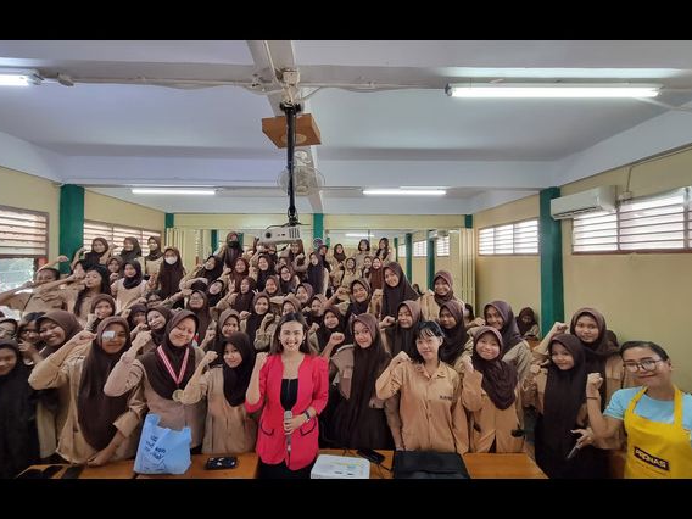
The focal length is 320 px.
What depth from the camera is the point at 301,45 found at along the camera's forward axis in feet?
6.76

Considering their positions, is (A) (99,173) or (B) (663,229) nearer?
(B) (663,229)

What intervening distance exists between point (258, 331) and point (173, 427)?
130cm

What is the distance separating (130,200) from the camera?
657cm

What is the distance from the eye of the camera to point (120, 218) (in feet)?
20.5

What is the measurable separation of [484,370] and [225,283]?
12.5 ft

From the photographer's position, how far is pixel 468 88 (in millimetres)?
2293

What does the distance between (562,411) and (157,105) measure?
4261 mm

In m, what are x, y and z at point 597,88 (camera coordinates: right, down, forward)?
(1.76, -1.20, 2.27)

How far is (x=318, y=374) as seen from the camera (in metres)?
2.03

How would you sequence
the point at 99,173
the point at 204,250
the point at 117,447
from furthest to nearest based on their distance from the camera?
1. the point at 204,250
2. the point at 99,173
3. the point at 117,447

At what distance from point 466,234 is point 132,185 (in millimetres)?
7068

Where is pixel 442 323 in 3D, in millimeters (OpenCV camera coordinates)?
(821, 544, 2723)

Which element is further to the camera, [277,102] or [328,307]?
[328,307]

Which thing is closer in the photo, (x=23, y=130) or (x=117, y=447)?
(x=117, y=447)

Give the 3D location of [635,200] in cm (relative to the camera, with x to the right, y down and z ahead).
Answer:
(340, -69, 382)

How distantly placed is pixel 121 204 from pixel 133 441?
19.0 feet

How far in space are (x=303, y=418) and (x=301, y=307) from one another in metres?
2.14

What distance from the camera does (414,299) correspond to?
369 cm

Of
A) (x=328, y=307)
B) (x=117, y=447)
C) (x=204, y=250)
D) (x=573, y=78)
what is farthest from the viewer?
(x=204, y=250)

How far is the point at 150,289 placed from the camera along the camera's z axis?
4431 mm

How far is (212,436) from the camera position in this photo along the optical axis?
2.07 metres

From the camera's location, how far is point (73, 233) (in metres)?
4.89
